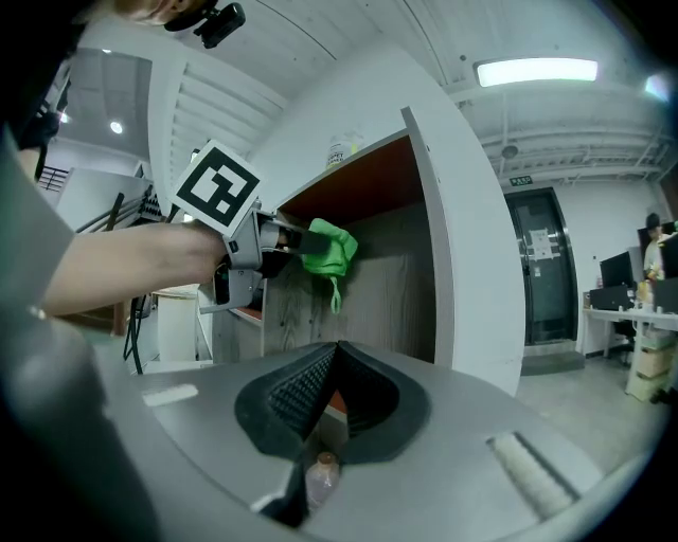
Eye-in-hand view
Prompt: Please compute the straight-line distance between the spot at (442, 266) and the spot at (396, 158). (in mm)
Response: 138 mm

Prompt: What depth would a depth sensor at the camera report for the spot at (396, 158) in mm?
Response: 157 mm

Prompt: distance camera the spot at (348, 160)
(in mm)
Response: 174 mm

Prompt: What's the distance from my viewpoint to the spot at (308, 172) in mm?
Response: 492 mm

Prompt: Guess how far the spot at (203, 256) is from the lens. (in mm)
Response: 119 mm

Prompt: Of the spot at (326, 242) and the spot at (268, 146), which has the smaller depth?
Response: The spot at (326, 242)

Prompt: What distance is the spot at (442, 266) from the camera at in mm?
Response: 95 mm

